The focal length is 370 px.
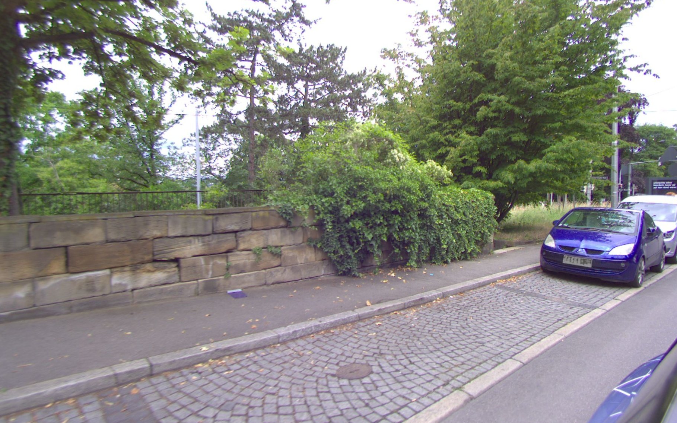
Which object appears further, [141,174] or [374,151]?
[141,174]

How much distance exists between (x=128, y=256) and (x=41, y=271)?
81cm

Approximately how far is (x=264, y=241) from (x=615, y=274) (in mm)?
6405

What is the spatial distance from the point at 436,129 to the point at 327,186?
26.8ft

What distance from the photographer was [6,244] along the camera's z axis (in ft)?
11.6

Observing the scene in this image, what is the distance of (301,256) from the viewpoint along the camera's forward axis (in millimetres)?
5837

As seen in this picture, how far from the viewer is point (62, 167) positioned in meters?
24.7

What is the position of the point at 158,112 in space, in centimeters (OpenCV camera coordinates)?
(-460, -244, 930)

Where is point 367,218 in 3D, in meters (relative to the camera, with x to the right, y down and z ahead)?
(0.50, 0.11, 6.37)

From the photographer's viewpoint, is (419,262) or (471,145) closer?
(419,262)

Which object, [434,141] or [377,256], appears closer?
[377,256]

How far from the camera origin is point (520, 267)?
7800 millimetres

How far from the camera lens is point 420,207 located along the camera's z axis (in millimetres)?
7452

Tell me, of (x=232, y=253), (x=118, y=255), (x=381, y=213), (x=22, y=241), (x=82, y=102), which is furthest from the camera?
(x=82, y=102)

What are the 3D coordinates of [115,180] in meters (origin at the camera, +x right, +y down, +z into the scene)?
(-16.90, -2.23, 27.60)

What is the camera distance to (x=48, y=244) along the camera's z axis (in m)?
3.77

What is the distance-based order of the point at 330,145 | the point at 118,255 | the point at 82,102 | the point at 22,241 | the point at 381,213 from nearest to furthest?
the point at 22,241 → the point at 118,255 → the point at 381,213 → the point at 330,145 → the point at 82,102

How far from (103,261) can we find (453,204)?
259 inches

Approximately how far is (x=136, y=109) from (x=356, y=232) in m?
6.68

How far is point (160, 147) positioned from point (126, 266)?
1023 inches

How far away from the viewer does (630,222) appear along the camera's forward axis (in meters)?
8.53

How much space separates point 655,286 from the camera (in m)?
7.06

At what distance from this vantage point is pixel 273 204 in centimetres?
549
